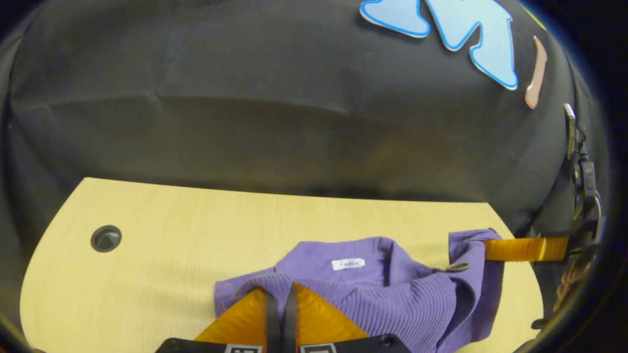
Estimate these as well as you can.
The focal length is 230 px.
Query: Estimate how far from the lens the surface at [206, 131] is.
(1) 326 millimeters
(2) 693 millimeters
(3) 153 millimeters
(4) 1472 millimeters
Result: (1)
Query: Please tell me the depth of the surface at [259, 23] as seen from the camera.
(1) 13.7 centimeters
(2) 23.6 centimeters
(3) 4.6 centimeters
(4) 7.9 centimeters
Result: (2)
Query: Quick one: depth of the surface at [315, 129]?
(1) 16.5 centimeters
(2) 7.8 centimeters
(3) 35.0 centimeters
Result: (3)
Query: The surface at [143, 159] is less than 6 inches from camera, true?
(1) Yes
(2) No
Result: (2)
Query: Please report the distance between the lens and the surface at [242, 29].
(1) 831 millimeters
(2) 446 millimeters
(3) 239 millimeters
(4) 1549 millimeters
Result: (3)
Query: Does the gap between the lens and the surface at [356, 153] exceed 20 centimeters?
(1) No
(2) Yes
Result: (2)
